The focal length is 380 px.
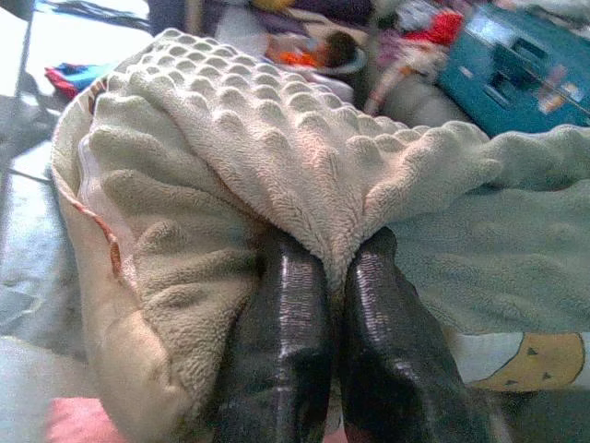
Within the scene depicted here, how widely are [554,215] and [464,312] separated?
2.10 inches

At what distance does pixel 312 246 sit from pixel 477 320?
0.212ft

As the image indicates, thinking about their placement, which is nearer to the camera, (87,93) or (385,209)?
(385,209)

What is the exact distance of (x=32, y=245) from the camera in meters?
0.89

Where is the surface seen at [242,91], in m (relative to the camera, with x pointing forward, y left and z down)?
(0.142, 0.021, -0.050)

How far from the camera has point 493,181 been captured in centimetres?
12.7

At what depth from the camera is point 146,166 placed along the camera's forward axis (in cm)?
10.3

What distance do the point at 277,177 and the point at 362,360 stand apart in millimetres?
46

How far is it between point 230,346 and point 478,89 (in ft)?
3.69

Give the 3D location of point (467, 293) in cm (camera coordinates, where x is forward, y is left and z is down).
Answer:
(11.1, -5.0, 2.1)

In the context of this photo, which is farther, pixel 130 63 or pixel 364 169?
pixel 130 63

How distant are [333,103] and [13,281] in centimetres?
94.4

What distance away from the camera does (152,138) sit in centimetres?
10.6

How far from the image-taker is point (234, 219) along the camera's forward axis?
96mm

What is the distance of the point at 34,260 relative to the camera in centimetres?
86.4

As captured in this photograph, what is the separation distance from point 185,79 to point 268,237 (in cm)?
8.8

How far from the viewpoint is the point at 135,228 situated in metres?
0.09

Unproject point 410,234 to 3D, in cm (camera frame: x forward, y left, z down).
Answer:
(10.9, -3.3, 0.3)

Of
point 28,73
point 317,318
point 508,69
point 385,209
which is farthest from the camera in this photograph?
point 508,69

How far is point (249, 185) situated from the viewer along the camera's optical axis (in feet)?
0.30

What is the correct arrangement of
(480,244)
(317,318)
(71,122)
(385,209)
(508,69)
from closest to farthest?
1. (317,318)
2. (385,209)
3. (480,244)
4. (71,122)
5. (508,69)

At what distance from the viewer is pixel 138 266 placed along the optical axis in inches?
3.22
